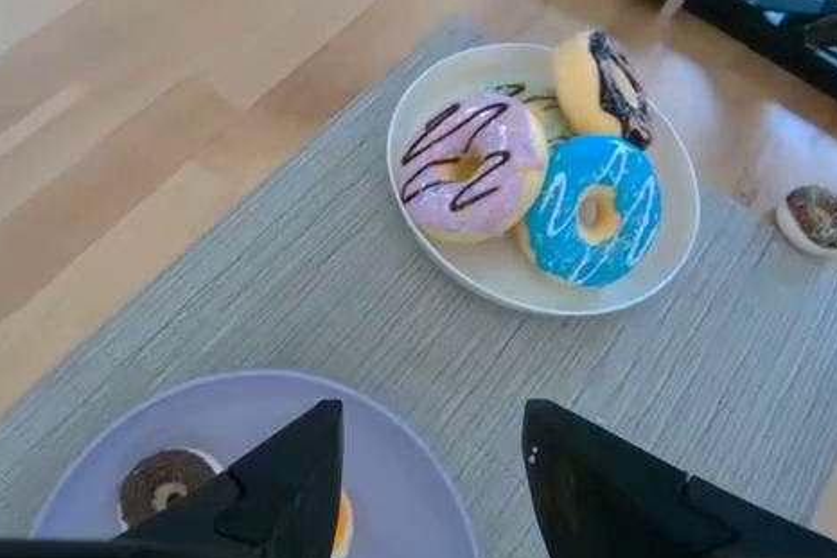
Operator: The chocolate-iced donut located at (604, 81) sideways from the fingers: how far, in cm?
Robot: right by 12.4
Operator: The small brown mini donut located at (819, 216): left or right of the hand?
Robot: right
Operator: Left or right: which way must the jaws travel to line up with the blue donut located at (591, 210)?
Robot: right
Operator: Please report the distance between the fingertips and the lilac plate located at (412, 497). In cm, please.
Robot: 17.8
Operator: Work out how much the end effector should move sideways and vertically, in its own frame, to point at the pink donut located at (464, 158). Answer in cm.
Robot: right by 4.5; up by 3.1
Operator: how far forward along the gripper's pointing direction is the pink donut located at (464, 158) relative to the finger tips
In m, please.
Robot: 0.240
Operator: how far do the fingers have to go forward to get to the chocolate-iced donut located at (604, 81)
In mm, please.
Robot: 254
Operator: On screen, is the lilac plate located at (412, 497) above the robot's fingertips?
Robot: no
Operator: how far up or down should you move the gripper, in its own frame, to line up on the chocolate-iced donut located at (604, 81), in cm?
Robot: up by 7.2
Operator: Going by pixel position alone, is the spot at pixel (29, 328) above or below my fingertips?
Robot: above
